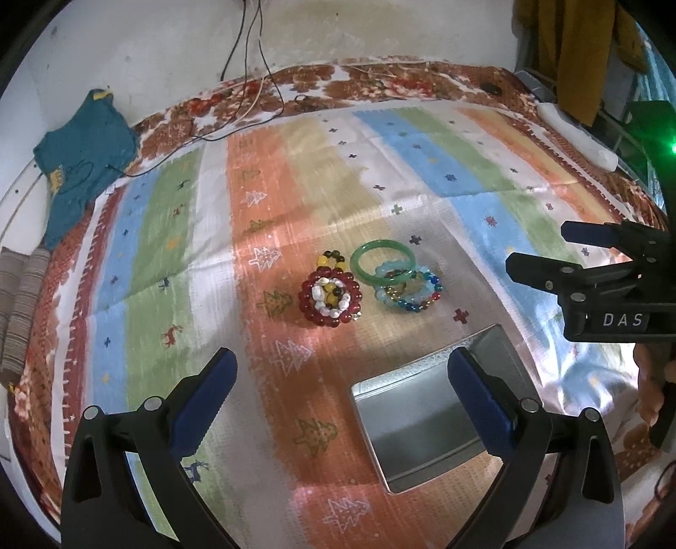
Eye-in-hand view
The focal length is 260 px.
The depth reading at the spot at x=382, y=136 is 49 cm.
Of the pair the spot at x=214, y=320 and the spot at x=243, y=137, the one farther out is the spot at x=243, y=137.
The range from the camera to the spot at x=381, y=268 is 31 cm.
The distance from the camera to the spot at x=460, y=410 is 21 cm.
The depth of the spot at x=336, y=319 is 26 cm.
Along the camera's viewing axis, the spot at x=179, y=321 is 27 cm out.
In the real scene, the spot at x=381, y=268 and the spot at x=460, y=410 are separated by 18 cm, point to point.
